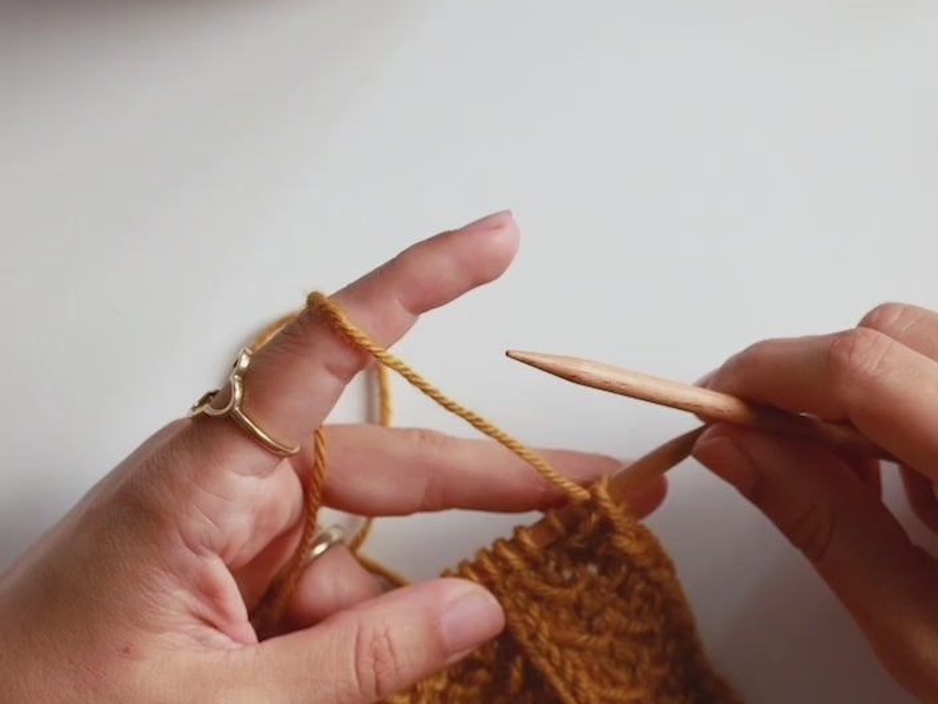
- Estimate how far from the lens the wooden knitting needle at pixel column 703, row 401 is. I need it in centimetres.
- Around 40.1 cm.
